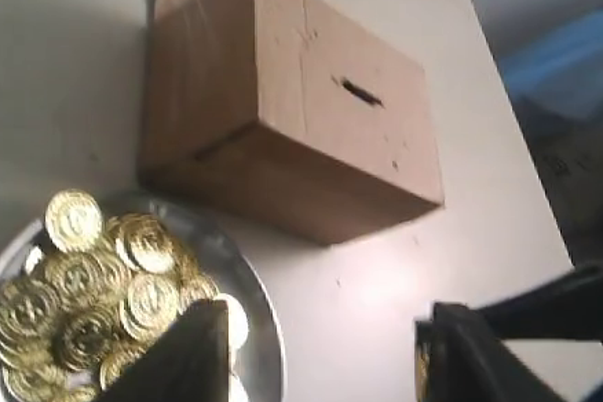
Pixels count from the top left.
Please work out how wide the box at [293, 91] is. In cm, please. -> About 15.8 cm, judging by the image.
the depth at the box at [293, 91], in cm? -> I'd estimate 40.2 cm.
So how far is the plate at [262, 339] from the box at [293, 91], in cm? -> Best guess: 16.3 cm.
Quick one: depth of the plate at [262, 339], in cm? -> About 44.1 cm from the camera.
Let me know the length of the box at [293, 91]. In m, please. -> I'd guess 0.222 m.
